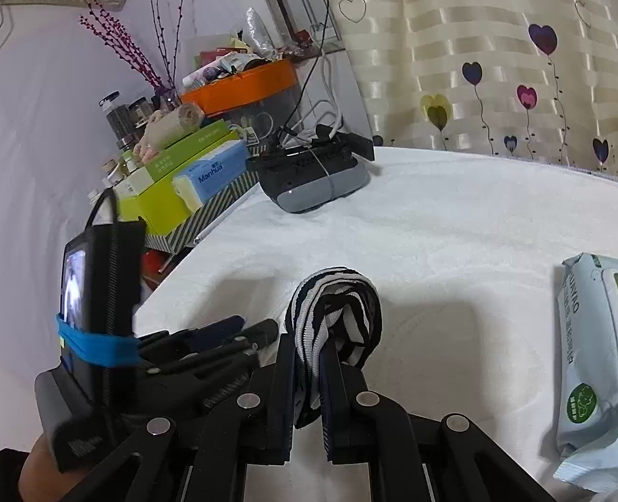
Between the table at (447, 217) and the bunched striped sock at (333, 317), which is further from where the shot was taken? The table
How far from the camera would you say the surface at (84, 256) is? About 3.8 inches
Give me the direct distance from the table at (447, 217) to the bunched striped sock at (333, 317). About 9.1 inches
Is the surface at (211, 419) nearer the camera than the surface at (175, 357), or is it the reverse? The surface at (211, 419)
